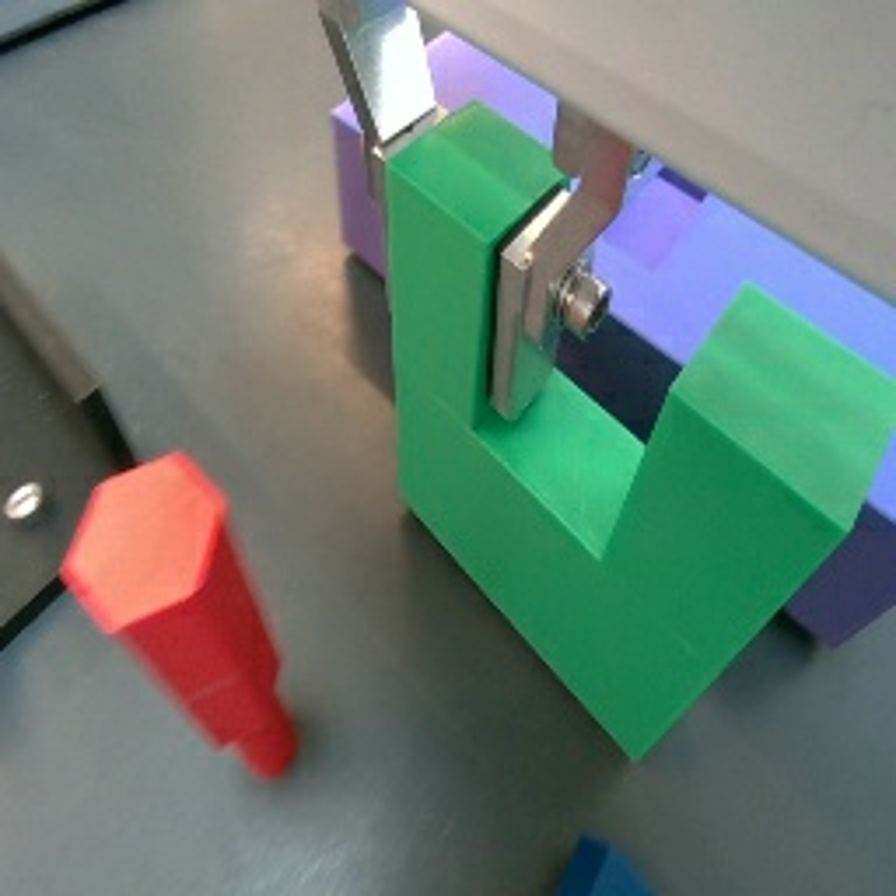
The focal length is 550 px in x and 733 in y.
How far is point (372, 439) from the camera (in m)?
0.21
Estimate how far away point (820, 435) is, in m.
0.09
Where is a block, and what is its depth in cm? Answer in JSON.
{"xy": [152, 558], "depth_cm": 8.0}
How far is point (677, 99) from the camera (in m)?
0.07
